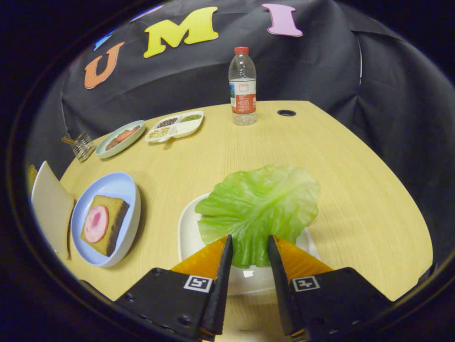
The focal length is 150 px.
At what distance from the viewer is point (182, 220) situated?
0.593 feet

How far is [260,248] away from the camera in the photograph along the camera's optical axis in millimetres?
134

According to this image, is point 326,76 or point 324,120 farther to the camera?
point 326,76

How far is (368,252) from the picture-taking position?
0.090 metres

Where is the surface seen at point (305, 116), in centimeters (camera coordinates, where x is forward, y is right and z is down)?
(38.7, 22.5, -19.1)

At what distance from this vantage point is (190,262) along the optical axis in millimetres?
90

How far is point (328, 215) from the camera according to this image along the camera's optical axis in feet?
0.494

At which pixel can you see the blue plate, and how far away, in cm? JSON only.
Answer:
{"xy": [126, 190], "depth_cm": 23.4}

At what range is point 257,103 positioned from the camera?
515 mm

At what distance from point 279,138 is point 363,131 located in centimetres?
63.0

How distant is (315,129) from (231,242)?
0.347 metres

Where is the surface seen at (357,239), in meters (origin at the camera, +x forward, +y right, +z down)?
(0.111, 0.146, 0.094)

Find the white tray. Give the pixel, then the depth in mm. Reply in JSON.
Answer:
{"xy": [187, 232], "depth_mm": 169}

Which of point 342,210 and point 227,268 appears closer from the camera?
point 227,268

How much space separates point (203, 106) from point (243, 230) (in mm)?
674

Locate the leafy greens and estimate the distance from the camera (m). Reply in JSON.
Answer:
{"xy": [259, 209], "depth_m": 0.164}

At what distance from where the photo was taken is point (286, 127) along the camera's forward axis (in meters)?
0.340

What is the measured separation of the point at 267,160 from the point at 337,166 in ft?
0.412

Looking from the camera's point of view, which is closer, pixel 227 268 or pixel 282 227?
pixel 227 268

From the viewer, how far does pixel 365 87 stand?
0.393 m
